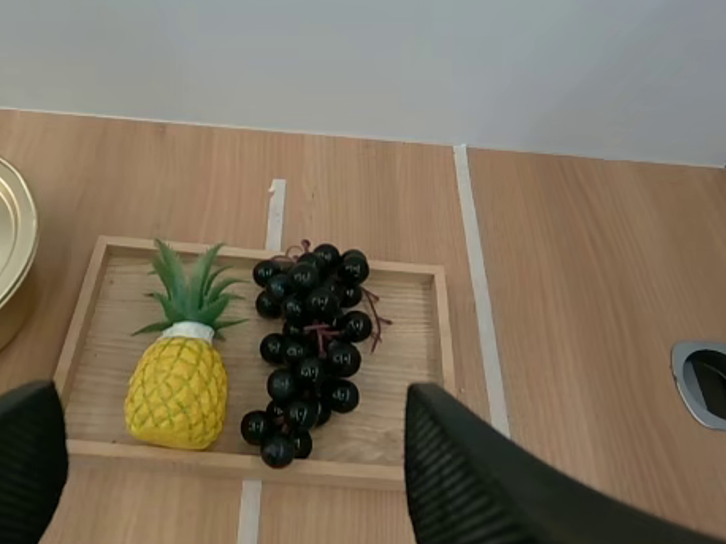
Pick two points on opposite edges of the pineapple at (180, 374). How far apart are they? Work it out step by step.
Physical size ≈ 12.3 cm
Endpoints: (168, 446), (201, 256)
Apparent size = sqrt((201 - 168)^2 + (446 - 256)^2) = 193 px
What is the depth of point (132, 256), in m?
0.47
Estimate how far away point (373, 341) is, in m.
0.44
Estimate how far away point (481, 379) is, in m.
0.43
